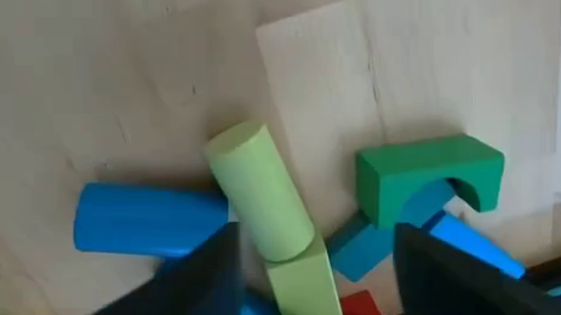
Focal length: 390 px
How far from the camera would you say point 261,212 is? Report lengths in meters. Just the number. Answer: 0.171
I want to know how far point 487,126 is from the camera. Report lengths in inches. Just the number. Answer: 7.9
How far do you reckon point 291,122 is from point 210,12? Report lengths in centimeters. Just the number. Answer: 5.8
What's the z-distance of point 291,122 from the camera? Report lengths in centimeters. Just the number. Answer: 18.5
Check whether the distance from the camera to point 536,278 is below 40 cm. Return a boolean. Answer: True
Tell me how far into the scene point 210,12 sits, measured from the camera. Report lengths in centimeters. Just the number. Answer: 16.3
